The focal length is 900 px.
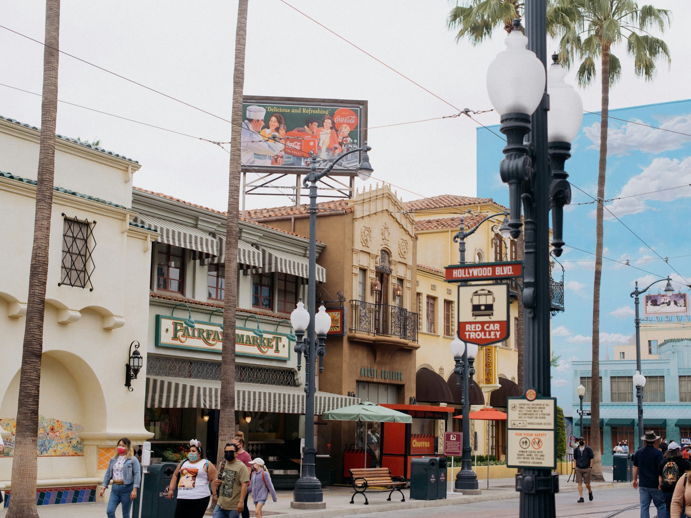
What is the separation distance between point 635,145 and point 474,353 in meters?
54.6

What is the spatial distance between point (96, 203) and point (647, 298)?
67.3 meters

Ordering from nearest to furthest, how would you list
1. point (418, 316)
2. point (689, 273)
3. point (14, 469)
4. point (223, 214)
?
point (14, 469) → point (223, 214) → point (418, 316) → point (689, 273)

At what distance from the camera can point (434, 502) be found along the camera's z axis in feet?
78.4

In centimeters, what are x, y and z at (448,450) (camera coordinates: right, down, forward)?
(302, 563, 2630)

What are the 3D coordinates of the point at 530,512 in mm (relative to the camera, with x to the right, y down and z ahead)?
(1350, 1853, 6513)

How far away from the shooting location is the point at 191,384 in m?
23.4

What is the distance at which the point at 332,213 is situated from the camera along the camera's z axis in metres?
30.8

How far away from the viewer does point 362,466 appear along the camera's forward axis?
2976cm

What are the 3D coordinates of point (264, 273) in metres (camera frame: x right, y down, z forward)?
(-2.56, 0.45, 28.28)

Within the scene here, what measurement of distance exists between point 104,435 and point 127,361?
73.8 inches

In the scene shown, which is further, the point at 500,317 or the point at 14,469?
the point at 14,469

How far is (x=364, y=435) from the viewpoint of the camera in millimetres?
30790

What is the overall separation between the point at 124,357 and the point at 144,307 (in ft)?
4.59

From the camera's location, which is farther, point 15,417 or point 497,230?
point 497,230

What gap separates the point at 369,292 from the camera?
3105 centimetres

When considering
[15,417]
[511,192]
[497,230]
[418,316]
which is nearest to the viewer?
[511,192]

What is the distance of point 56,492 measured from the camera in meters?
19.4

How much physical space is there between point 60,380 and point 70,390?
371 mm

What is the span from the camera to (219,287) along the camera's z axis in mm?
26504

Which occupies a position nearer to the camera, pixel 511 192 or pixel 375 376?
pixel 511 192

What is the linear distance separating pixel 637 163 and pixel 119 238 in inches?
2509

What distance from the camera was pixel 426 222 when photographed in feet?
137
